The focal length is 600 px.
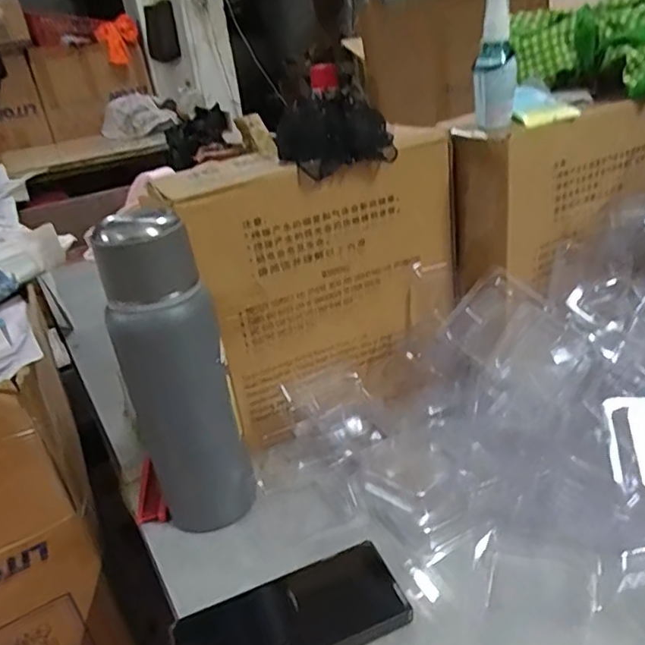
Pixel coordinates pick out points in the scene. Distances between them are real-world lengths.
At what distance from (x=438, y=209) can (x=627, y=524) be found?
33.6cm

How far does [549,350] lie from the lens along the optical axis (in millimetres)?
582

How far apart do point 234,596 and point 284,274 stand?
0.283m

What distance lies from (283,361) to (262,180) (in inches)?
6.96

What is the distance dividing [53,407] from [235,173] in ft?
1.011

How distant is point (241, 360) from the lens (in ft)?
1.888

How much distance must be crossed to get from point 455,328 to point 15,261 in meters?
0.565

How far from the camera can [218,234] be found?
522 millimetres

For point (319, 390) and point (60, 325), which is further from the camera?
point (60, 325)

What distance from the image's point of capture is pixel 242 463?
1.737ft

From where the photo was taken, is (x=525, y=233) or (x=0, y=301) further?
(x=0, y=301)

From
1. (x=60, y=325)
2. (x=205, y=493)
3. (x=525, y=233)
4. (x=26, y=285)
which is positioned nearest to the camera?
(x=205, y=493)

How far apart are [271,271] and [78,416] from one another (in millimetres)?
988

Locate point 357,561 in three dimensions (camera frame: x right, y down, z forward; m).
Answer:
(0.045, 0.313, 0.765)

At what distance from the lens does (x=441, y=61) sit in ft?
5.095

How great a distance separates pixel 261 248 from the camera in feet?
1.799

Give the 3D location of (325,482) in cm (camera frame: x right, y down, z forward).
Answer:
(0.3, 15.1, 55.4)

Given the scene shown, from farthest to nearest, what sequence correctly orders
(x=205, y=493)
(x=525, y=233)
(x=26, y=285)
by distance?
(x=26, y=285) > (x=525, y=233) > (x=205, y=493)

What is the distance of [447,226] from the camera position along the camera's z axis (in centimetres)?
62.5

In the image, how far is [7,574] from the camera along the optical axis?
22.33 inches

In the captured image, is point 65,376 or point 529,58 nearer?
point 529,58

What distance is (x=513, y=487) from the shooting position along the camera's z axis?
0.506m

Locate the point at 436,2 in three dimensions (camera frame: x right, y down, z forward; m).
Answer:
(0.271, -0.754, 1.442)
